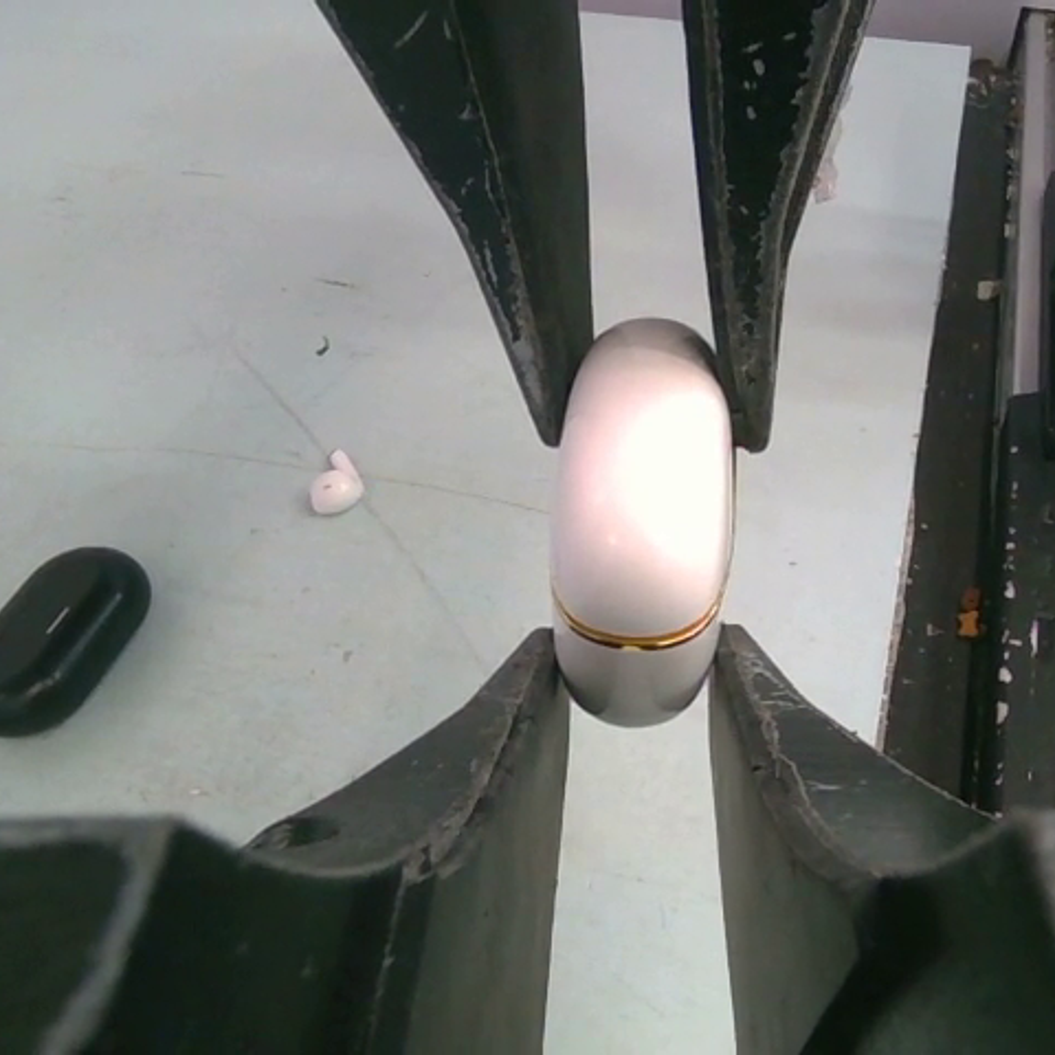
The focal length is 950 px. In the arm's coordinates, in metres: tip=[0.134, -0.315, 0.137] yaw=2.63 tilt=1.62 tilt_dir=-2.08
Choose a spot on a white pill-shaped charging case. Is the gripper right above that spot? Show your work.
White pill-shaped charging case: at (649, 456)
Where the gripper would land: (631, 641)
Gap right in the picture ~ 0.004 m
Gap up in the picture ~ -0.003 m
Picture right, in the arm's axes = (cos(yaw), sin(yaw)) = (cos(2.63), sin(2.63)) = (-0.872, 0.490)
Picture up, in the arm's axes = (-sin(yaw), cos(yaw)) = (-0.490, -0.872)
Move = gap right * picture right + gap up * picture up = 0.004 * (-0.872, 0.490) + (-0.003) * (-0.490, -0.872) = (-0.002, 0.005) m
Target = tip + move = (0.134, -0.315) + (-0.002, 0.005) = (0.132, -0.310) m
Length of the move = sqrt((-0.002)**2 + 0.005**2) = 0.005 m
Lined up (within 0.02 m)? 0.005 < 0.02, so yes
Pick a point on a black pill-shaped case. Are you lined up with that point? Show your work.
Black pill-shaped case: at (34, 664)
Where the gripper would land: (631, 641)
Gap right in the picture ~ -0.184 m
Gap up in the picture ~ 0.071 m (measured in the arm's xy plane; from this camera angle, the point appears below the landing spot)
Picture right, in the arm's axes = (cos(yaw), sin(yaw)) = (cos(2.63), sin(2.63)) = (-0.872, 0.490)
Picture up, in the arm's axes = (-sin(yaw), cos(yaw)) = (-0.490, -0.872)
Move = gap right * picture right + gap up * picture up = -0.184 * (-0.872, 0.490) + 0.071 * (-0.490, -0.872) = (0.126, -0.152) m
Target = tip + move = (0.134, -0.315) + (0.126, -0.152) = (0.260, -0.467) m
Length of the move = sqrt(0.126**2 + (-0.152)**2) = 0.197 m
Lined up (within 0.02 m)? 0.197 >= 0.02, so no
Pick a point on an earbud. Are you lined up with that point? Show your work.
Earbud: at (339, 489)
Where the gripper would land: (631, 641)
Gap right in the picture ~ -0.112 m
Gap up in the picture ~ 0.151 m
Picture right, in the arm's axes = (cos(yaw), sin(yaw)) = (cos(2.63), sin(2.63)) = (-0.872, 0.490)
Picture up, in the arm's axes = (-sin(yaw), cos(yaw)) = (-0.490, -0.872)
Move = gap right * picture right + gap up * picture up = -0.112 * (-0.872, 0.490) + 0.151 * (-0.490, -0.872) = (0.024, -0.187) m
Target = tip + move = (0.134, -0.315) + (0.024, -0.187) = (0.158, -0.502) m
Length of the move = sqrt(0.024**2 + (-0.187)**2) = 0.189 m
Lined up (within 0.02 m)? 0.189 >= 0.02, so no
